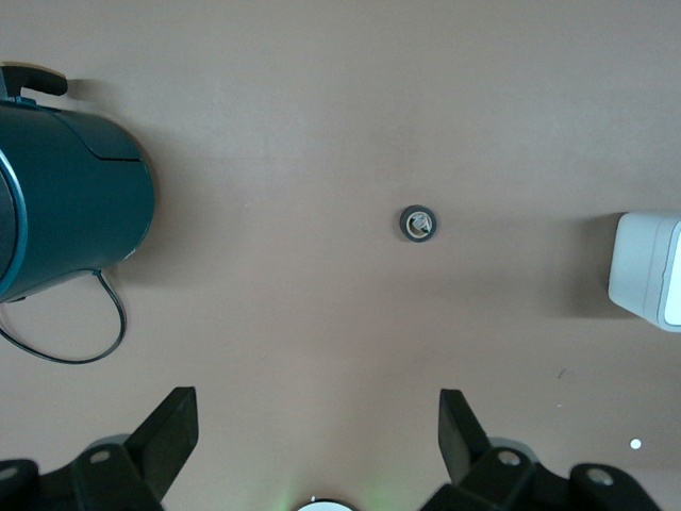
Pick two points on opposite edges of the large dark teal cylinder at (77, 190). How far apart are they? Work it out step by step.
True size ≈ 20.9 cm
Endpoints: (77, 113), (77, 275)
Apparent size = 275 - 113 = 162 px
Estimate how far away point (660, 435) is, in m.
0.69
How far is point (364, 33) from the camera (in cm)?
57.1
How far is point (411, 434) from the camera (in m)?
0.70
